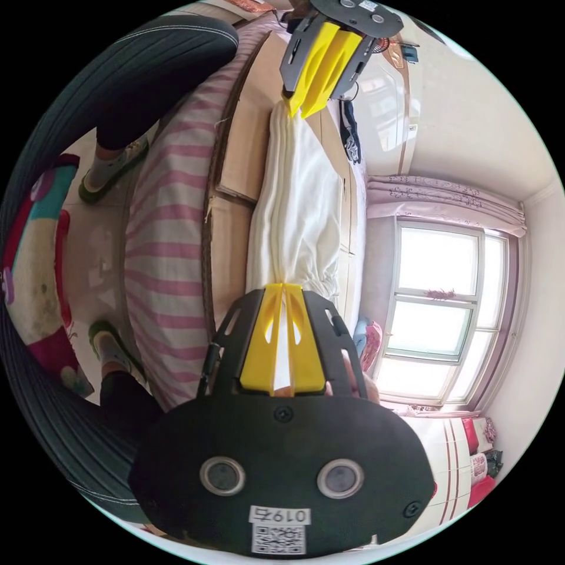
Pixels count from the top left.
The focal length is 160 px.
Taking the spot at (307, 210) as the reference, the spot at (386, 363) is farther away by 115.1 in.
Taking the spot at (153, 319) as the reference, the spot at (362, 352) is farther away by 90.2 in.
Taking the spot at (220, 273) as the reference, the spot at (414, 210) is farther away by 79.1 in.
The distance of the spot at (307, 210) from the spot at (220, 273) is about 9.2 in.
The distance of the spot at (153, 319) from the spot at (362, 352) is about 116.7 in.
The distance from the camera to the spot at (298, 196) is 10.5 in.
